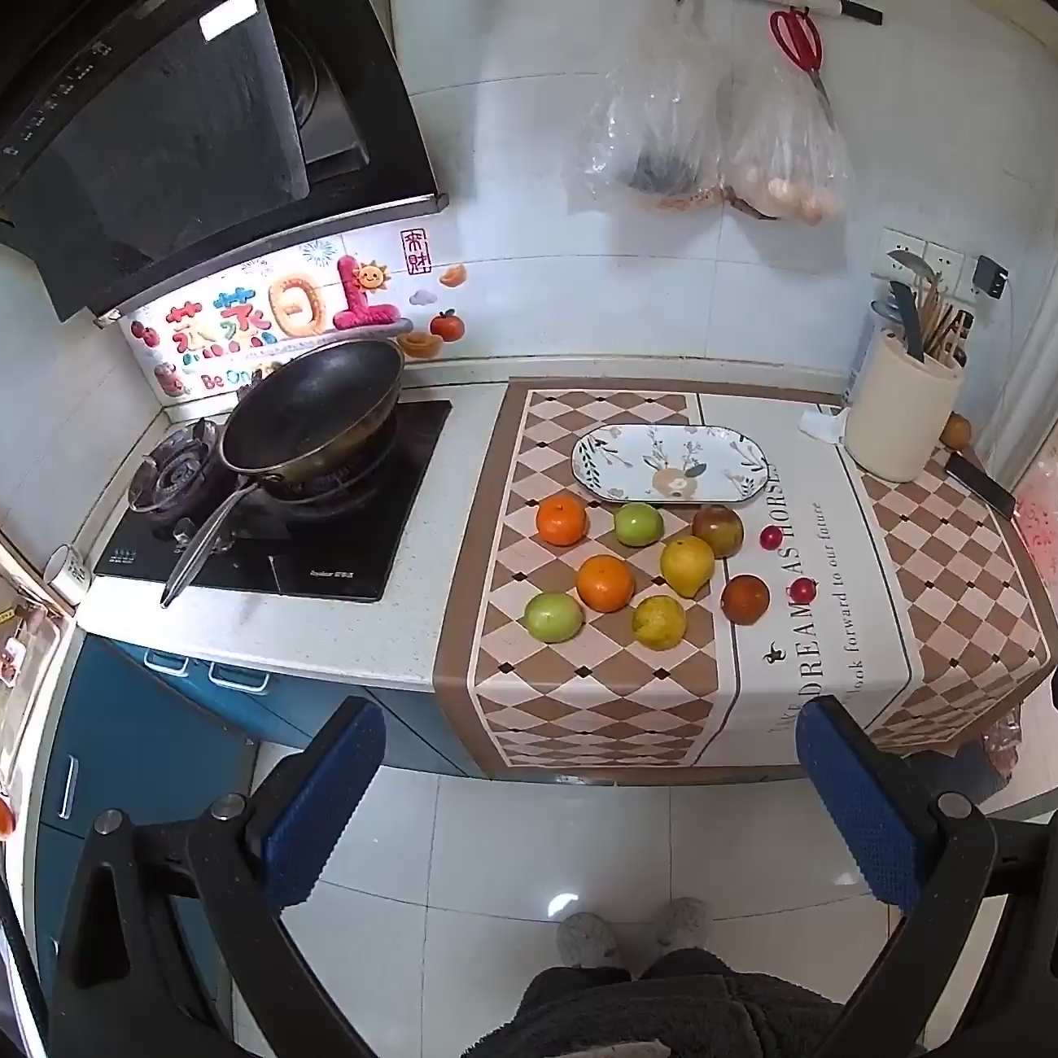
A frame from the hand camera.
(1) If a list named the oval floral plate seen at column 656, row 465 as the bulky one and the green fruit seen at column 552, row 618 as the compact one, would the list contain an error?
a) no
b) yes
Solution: a
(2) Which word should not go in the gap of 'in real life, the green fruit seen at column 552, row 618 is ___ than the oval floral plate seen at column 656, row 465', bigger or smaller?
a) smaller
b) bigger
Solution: b
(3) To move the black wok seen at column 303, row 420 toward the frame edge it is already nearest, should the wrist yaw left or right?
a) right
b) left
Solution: a
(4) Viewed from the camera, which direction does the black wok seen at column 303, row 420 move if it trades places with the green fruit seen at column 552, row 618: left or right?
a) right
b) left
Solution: a
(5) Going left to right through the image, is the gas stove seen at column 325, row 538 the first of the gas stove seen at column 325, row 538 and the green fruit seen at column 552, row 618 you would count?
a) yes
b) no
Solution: a
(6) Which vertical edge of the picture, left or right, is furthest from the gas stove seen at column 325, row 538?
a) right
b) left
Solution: a
